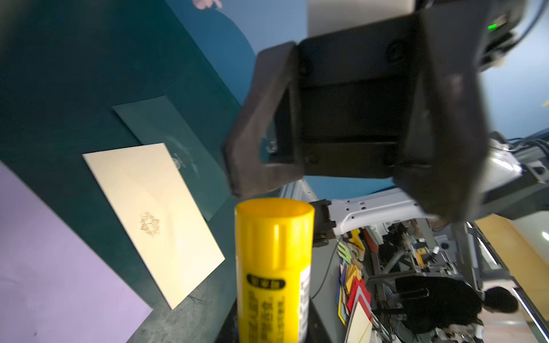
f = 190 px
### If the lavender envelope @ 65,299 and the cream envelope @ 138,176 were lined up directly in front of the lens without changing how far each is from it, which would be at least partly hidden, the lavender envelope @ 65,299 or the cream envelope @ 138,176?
the cream envelope

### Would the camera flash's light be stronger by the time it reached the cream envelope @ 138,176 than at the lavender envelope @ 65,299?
no

